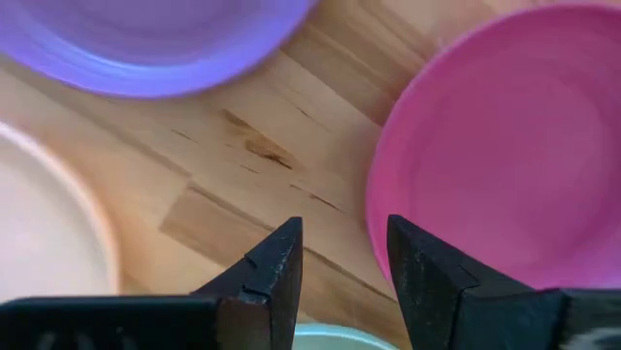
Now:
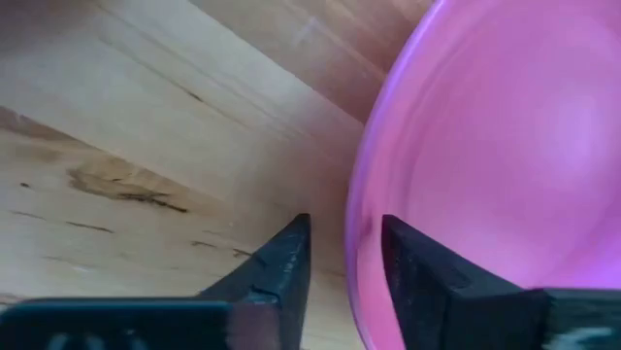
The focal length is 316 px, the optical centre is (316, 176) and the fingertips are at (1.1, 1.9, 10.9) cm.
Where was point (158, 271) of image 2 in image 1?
[272, 198]
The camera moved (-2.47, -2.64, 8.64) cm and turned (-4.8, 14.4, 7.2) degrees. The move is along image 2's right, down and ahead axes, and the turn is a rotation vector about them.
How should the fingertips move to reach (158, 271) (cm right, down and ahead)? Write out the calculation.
Same point in image 1: (272, 198)
Lens distortion: small
Without the rotation = (272, 198) rotated by (4.8, -14.4, -7.2) degrees = (188, 183)
Disparity in y = 183 - 271 = -88 px
Pixels from centre = 183 - 176 = 7 px
Depth = (focal length * move down - pixels from centre * move ahead) / disparity = (316 * (-2.64) - 7 * 8.64) / (-88) = (-834.24 - 60.48) / (-88) = -894.72 / (-88) = 10.2 cm
Right of the camera = (x - centre x) * depth / focal length = (158 - 316) * 10.2 / 316 = -5.1 cm
Down from the camera = (y - centre y) * depth / focal length = (271 - 176) * 10.2 / 316 = 3.1 cm
From the fingertips = (right, down, depth) - fingertips = (-5.1, 3.1, 10.2) - (1.1, 1.9, 10.9) = (-6.2, 1.2, -0.7) cm
Is that point where the fingertips would close? no
